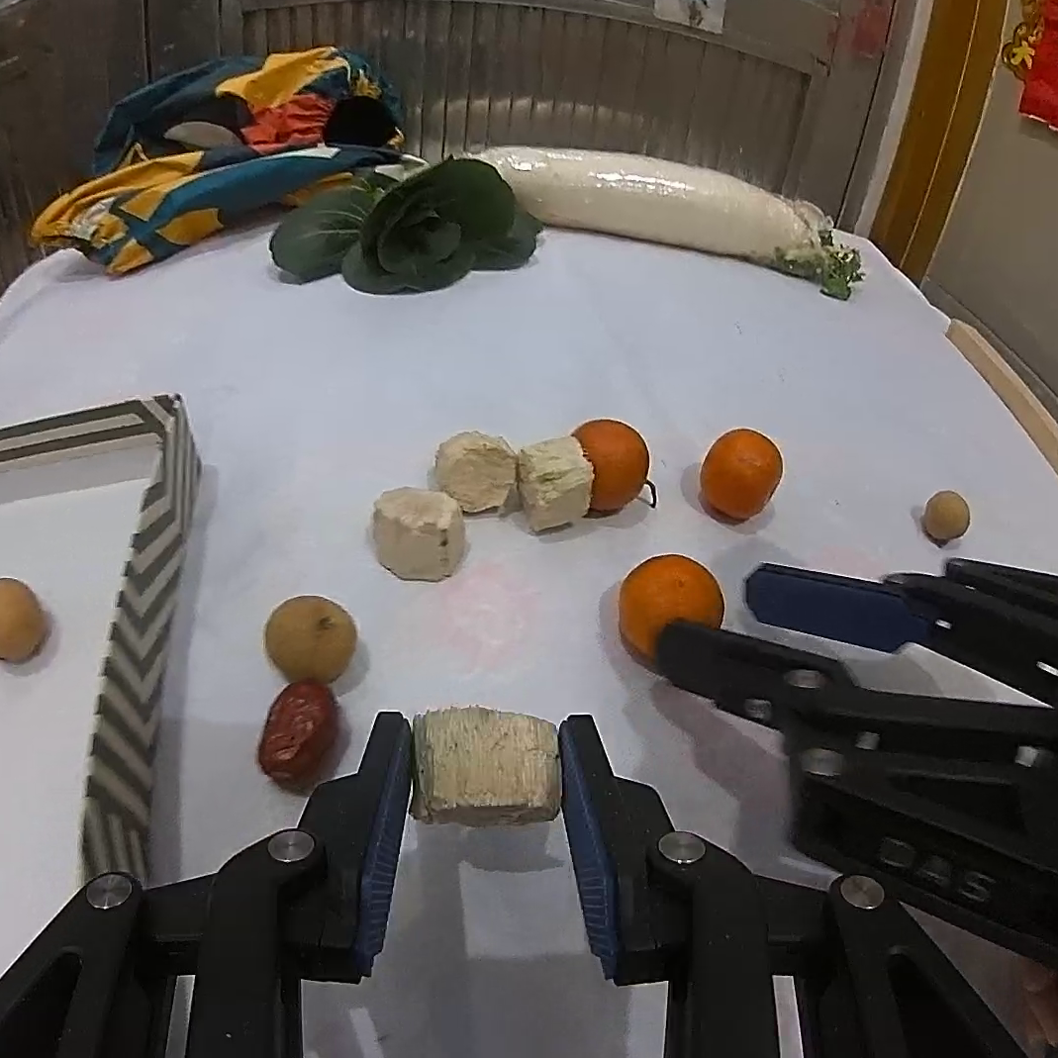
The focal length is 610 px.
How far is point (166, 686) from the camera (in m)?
0.163
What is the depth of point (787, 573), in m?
0.163
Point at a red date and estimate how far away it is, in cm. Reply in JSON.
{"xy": [299, 727], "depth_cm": 14.5}
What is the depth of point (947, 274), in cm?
53.3
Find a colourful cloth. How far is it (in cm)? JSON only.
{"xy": [228, 138], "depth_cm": 39.2}
